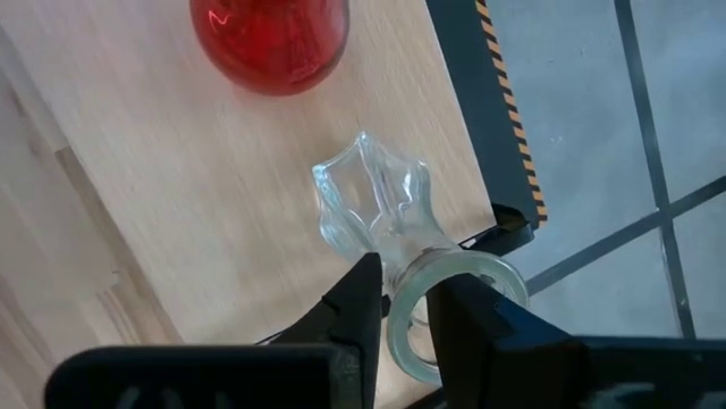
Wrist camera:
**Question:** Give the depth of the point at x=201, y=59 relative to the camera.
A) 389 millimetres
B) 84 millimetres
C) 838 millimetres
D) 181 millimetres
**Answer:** D

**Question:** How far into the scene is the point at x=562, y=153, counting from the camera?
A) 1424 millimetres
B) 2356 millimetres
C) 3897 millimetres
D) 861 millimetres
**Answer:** A

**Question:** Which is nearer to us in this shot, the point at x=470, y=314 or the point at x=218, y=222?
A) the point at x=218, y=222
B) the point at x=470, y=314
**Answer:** B

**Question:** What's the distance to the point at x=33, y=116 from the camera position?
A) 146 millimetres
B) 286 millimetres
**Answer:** B

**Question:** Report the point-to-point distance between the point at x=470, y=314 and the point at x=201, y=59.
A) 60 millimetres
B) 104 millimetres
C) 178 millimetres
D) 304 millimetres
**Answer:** C

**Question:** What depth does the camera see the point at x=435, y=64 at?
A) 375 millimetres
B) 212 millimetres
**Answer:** B

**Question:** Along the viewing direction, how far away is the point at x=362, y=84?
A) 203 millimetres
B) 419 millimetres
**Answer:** A

